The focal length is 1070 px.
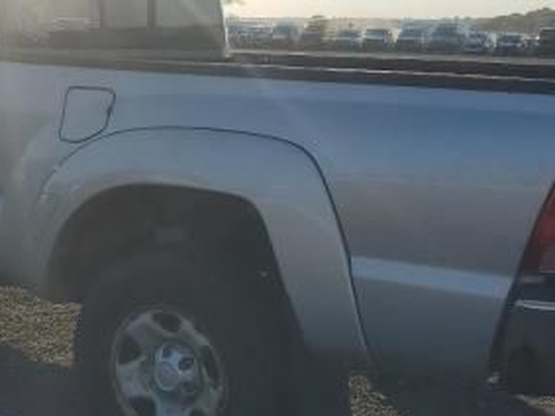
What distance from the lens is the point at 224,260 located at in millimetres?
3708

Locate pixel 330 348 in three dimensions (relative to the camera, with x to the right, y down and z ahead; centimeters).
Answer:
(17, 45, 349)

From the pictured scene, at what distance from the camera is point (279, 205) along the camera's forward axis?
3.44 meters

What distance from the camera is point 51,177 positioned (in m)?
3.91

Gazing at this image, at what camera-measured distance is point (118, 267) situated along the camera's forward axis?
12.5 feet

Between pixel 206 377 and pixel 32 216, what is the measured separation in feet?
3.07

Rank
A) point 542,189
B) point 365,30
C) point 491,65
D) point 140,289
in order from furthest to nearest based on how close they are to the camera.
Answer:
point 365,30 → point 491,65 → point 140,289 → point 542,189

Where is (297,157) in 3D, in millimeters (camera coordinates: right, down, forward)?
(60, -158, 3414)

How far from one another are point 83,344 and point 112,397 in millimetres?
223

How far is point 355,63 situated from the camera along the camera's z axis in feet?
17.4

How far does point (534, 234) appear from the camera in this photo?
314 centimetres

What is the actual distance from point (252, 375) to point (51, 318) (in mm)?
2633

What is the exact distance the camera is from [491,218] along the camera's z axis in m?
3.17

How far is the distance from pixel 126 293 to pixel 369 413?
5.11ft

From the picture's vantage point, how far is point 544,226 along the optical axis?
3.13 meters

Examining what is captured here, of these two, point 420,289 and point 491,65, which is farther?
point 491,65

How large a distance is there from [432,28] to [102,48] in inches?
2830

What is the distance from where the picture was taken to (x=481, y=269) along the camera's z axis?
322cm

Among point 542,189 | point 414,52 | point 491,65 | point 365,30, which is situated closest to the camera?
point 542,189

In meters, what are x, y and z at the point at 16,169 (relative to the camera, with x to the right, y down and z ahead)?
(-1.00, -0.15, 4.03)

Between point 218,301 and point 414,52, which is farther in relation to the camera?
point 414,52

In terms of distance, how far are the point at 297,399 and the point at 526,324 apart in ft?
3.11

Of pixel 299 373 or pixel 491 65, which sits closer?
pixel 299 373
